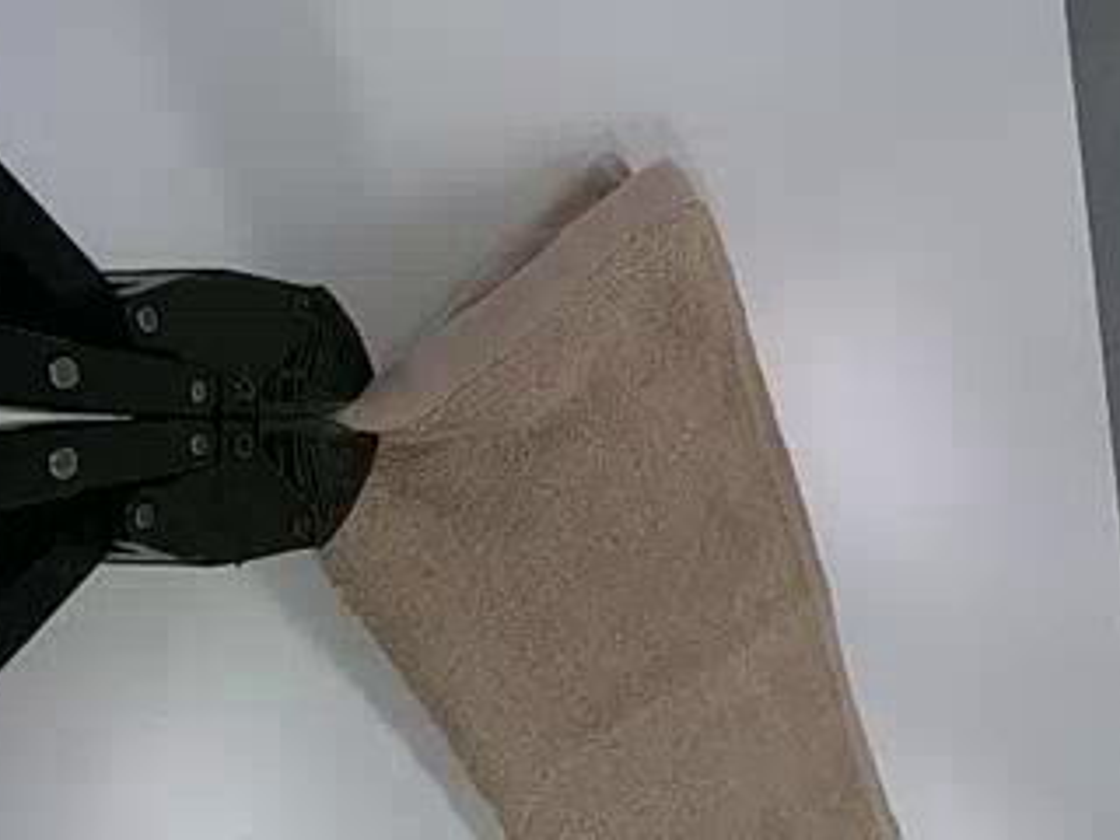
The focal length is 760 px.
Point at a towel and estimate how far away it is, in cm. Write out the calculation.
Position in the image: (572, 565)
Endpoints: (364, 624), (795, 490)
Span in pixels = √((795 - 364)² + (624 - 490)²) = 451 px
True span ≈ 18.9 cm
Distance from the camera = focal length × true span / span in pixels = 760 × 18.9 / 451 = 31.8 cm
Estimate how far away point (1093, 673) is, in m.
0.482
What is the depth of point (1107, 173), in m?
1.591
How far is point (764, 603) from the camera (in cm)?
35.2
